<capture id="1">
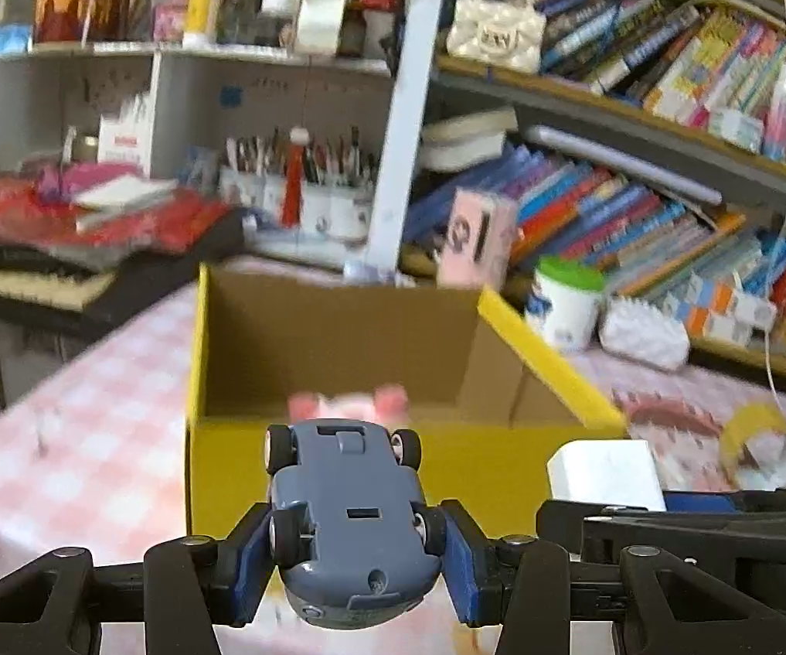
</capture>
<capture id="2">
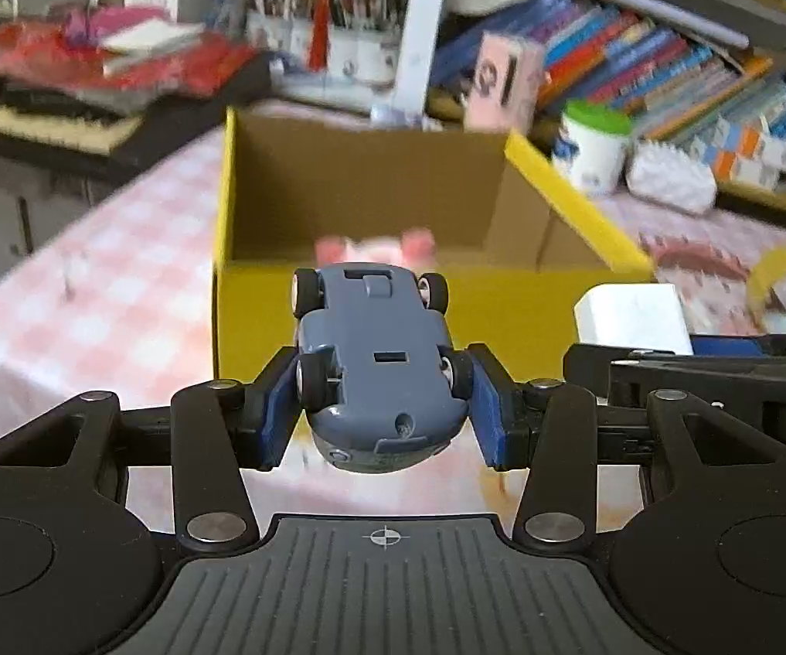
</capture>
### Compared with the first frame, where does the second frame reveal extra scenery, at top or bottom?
Bottom

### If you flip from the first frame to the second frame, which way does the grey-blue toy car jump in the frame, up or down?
Up

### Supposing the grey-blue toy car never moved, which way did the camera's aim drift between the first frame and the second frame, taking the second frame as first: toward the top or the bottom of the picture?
The top

